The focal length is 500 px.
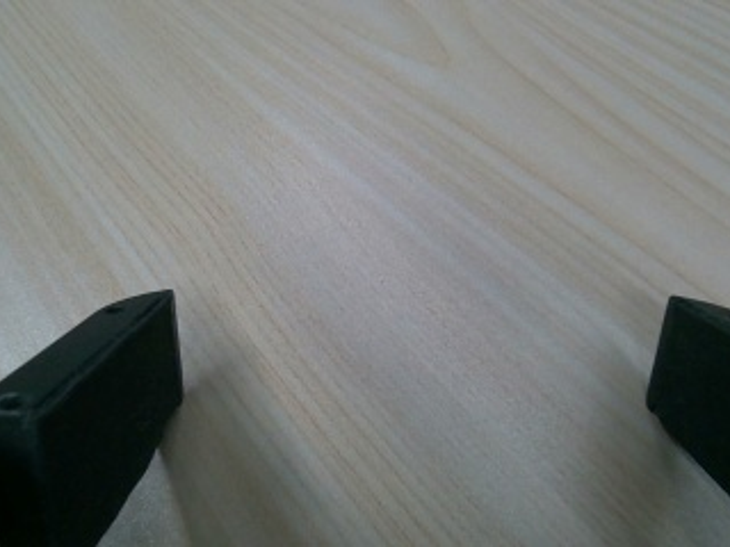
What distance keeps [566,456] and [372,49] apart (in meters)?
0.117

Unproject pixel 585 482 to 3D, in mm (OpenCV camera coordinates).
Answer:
(40, 38, 90)

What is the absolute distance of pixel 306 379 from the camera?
0.323 feet

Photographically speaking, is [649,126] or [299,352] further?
[649,126]

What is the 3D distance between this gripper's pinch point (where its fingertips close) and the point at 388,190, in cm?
2.8

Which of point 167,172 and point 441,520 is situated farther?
point 167,172

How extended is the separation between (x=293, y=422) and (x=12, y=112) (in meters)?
0.115

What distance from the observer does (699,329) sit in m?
0.074

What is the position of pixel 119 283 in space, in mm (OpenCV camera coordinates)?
(-54, 2, 108)

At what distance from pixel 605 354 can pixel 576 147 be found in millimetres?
56

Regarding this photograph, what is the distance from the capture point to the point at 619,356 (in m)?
0.101

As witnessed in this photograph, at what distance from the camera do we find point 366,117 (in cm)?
13.1

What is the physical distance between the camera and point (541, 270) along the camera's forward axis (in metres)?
0.110

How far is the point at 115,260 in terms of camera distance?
0.111 m

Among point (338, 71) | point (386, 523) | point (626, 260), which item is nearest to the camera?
point (386, 523)

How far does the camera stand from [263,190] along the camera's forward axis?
120mm

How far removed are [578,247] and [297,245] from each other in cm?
6.4

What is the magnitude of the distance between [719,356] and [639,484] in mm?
33

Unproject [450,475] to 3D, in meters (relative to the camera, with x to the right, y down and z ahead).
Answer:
(0.016, 0.037, 0.090)

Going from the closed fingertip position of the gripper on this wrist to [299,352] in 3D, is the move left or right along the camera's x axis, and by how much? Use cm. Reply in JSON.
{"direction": "left", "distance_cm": 2.2}

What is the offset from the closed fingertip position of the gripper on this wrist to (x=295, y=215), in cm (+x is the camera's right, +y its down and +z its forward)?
(-2.5, -2.0, 0.4)

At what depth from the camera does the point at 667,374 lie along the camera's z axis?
0.079 metres

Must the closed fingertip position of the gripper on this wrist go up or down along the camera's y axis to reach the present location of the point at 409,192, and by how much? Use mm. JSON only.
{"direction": "up", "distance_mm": 26}

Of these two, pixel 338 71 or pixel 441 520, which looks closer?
pixel 441 520

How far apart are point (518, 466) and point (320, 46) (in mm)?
122

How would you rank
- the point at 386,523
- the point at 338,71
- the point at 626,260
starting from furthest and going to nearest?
1. the point at 338,71
2. the point at 626,260
3. the point at 386,523

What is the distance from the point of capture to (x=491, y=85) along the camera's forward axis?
0.137 m
